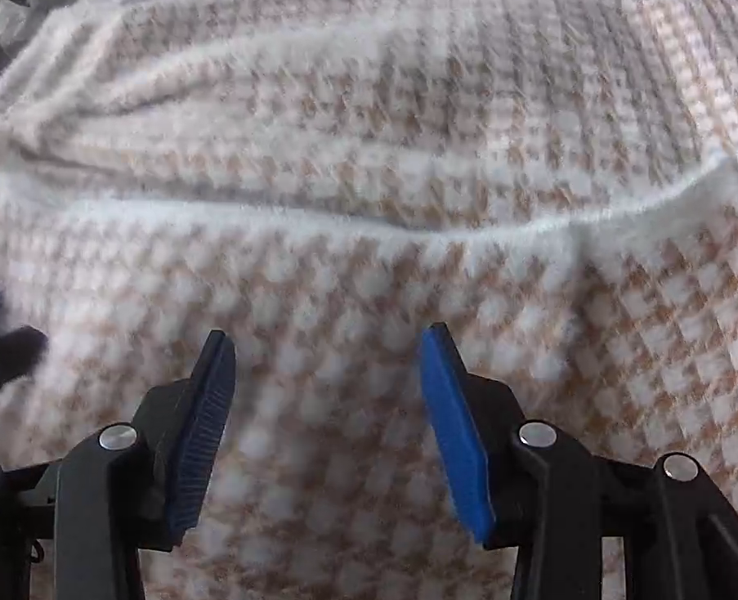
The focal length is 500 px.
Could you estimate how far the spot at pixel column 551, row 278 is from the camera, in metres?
0.138 m, roughly.
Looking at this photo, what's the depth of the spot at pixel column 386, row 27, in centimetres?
Looks like 19.9 cm.
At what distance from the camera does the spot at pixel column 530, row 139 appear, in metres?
Its depth is about 0.167 m.
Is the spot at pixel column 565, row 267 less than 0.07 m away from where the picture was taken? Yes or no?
no
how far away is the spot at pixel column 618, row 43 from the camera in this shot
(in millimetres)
Somewhere near 193 mm.
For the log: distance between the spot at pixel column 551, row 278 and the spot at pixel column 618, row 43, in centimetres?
Roughly 14.1 cm in a straight line.
